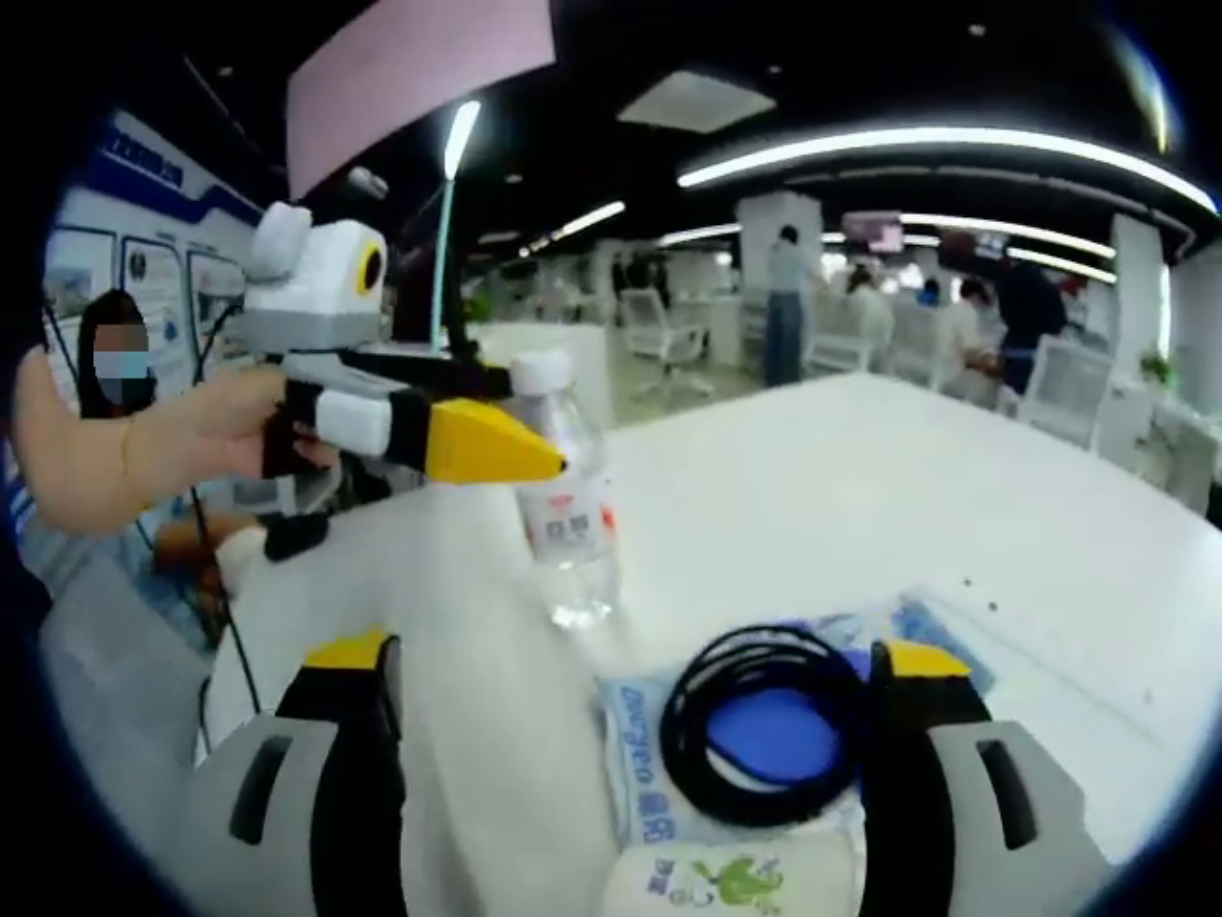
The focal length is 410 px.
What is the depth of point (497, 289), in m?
4.877
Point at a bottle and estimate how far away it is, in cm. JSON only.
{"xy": [566, 511], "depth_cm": 21.2}
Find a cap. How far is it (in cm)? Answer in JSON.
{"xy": [541, 371], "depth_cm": 19.8}
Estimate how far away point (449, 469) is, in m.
0.135
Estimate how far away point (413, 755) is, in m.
0.161
